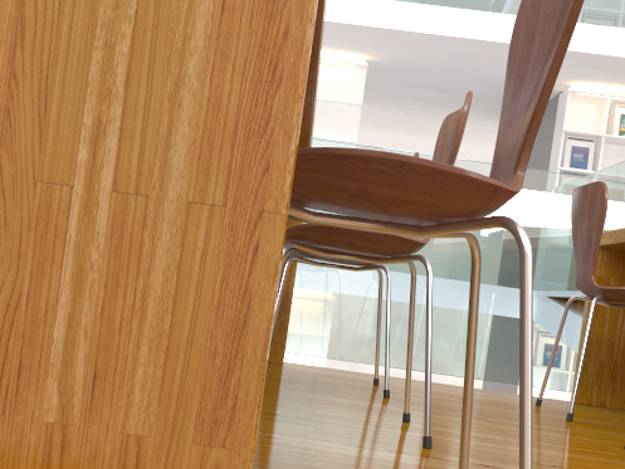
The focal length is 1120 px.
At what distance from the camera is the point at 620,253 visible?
13.1 ft

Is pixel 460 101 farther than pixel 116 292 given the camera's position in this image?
Yes

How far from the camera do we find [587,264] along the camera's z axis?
338cm

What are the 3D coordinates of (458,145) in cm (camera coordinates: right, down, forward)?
(28, -17, 218)

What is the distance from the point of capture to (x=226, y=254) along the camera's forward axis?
0.70m

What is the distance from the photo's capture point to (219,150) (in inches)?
27.6

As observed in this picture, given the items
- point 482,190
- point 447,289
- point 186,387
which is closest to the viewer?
point 186,387

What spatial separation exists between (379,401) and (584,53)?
6.38 m

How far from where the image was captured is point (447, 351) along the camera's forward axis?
158 inches

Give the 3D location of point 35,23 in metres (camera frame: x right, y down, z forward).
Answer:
(-0.18, -0.13, 0.70)

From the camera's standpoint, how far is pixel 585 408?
3834mm

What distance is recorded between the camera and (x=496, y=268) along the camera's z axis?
4028mm

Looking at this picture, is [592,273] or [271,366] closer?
[592,273]

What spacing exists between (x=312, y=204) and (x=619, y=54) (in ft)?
26.2

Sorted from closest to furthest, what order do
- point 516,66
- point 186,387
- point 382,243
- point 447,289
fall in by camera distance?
point 186,387, point 516,66, point 382,243, point 447,289

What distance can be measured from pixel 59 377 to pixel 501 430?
209 cm

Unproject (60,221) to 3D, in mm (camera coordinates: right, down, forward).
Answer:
(-159, -8, 697)

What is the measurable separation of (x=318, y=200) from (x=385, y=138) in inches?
511

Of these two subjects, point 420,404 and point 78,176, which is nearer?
point 78,176

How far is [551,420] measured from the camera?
3142 millimetres

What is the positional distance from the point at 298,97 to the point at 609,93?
9.49 m

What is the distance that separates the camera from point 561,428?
2.96m

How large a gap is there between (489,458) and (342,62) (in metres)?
7.89
